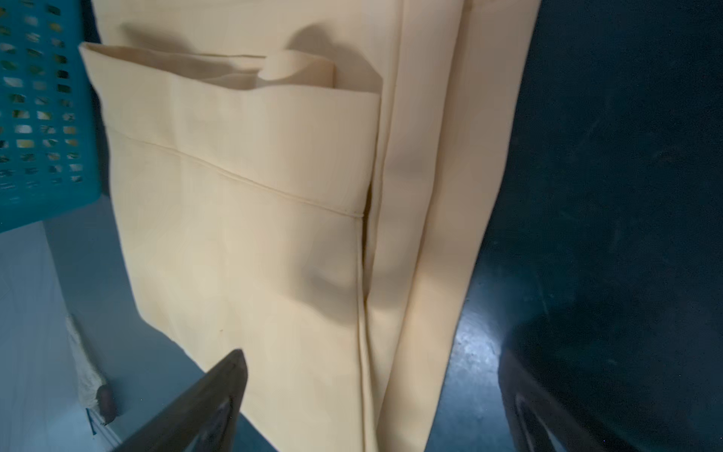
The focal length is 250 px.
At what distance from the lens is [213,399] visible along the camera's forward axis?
75mm

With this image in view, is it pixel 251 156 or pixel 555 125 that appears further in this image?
pixel 251 156

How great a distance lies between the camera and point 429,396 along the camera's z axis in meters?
0.116

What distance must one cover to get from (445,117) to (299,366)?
134 millimetres

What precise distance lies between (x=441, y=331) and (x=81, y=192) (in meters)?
0.345

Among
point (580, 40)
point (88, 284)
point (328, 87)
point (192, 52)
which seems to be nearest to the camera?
point (580, 40)

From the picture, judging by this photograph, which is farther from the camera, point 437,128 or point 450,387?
point 450,387

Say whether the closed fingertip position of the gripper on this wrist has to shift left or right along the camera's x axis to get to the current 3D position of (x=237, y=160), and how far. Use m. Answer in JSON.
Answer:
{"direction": "left", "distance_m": 0.058}

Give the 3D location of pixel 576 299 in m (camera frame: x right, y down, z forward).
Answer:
(0.068, 0.025, 0.084)

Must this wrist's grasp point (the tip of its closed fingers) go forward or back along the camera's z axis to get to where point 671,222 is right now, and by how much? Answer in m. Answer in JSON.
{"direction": "back", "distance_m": 0.024}

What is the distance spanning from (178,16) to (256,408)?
0.220m

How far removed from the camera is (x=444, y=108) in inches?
3.57

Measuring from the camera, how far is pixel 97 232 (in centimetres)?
30.6

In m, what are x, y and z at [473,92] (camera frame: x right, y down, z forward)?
(0.035, -0.040, 0.086)

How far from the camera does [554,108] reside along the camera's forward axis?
7.9 centimetres

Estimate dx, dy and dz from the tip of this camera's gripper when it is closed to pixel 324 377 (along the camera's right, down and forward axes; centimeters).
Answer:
(-2.2, 2.5, 3.5)

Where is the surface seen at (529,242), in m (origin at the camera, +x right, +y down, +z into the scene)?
(0.055, 0.007, 0.088)

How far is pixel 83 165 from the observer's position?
0.787ft

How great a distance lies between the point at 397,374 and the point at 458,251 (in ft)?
0.219

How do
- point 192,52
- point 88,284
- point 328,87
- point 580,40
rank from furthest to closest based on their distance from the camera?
point 88,284
point 192,52
point 328,87
point 580,40

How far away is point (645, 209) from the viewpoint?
0.239 ft

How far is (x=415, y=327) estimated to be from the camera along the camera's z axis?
0.113 m

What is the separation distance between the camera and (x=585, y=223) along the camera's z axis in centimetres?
8.0

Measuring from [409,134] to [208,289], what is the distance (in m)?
0.141

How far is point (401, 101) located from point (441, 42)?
0.068 feet

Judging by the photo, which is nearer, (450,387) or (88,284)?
(450,387)

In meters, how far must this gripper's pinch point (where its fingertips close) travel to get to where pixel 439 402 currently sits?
0.048
